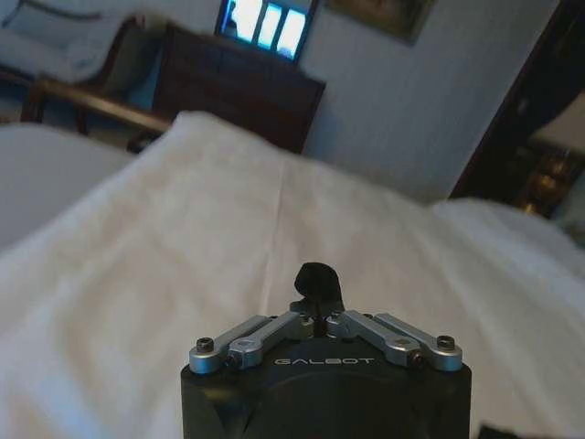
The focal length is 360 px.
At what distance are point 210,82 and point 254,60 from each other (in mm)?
344

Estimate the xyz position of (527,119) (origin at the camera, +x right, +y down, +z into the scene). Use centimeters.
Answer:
(192.5, -86.8, 296.4)

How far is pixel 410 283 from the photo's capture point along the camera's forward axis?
649 mm

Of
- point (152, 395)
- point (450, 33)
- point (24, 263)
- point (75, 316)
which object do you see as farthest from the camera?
point (450, 33)

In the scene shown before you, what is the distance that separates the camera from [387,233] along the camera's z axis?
847 millimetres

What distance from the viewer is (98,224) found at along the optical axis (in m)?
0.480

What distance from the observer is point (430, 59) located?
2968mm

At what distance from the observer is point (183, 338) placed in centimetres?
34.2

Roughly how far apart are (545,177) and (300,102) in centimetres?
162.1

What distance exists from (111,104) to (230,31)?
1.937 m

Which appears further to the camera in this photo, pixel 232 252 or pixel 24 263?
pixel 232 252

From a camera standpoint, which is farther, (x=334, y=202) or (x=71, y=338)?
(x=334, y=202)

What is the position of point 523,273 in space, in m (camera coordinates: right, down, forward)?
(0.610, 0.130, 0.959)

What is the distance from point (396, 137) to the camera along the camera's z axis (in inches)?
126.60

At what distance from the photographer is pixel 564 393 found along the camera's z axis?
507mm

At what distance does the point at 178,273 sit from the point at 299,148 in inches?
94.35

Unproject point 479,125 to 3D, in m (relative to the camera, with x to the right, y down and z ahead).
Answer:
(1.642, -0.877, 3.197)

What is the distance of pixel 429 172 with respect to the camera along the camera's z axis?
3352mm

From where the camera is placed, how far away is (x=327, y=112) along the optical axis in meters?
3.106

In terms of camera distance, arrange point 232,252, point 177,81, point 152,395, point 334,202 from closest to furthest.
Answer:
point 152,395 → point 232,252 → point 334,202 → point 177,81

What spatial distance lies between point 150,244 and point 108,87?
2329 millimetres

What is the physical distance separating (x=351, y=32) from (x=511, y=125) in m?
1.555

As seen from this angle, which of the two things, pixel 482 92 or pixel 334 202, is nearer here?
pixel 334 202
